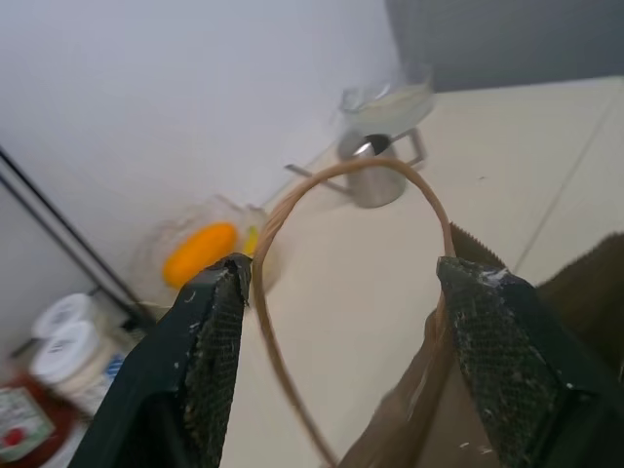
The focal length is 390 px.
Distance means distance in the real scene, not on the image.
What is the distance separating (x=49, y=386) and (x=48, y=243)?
0.583 ft

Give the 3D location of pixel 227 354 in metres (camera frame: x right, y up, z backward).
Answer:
(-0.018, -0.025, -0.080)

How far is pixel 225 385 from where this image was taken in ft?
0.255

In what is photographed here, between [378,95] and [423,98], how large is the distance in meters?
0.108

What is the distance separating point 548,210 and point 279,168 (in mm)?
421

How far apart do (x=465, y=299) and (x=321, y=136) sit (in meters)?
0.671

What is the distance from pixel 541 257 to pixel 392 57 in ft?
2.006

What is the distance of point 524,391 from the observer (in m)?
0.065

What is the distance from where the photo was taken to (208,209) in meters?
0.554

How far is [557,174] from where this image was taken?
428mm

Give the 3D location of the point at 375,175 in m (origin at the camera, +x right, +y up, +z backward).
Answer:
(0.082, 0.077, -0.501)

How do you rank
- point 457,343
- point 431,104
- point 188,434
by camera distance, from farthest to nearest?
point 431,104
point 457,343
point 188,434

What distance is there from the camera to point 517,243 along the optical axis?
0.373 meters

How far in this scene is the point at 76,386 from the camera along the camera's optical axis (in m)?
0.348

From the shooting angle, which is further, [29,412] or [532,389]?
[29,412]

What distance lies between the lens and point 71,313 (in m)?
0.382

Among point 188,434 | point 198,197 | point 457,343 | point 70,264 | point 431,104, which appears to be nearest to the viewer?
point 188,434

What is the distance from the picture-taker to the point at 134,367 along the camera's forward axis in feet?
0.200

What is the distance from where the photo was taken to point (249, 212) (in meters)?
0.549

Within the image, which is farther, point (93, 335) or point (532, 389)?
point (93, 335)

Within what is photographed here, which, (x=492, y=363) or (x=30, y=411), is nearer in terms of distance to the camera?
(x=492, y=363)

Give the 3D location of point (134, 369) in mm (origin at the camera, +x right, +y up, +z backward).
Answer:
(-29, -21, -61)
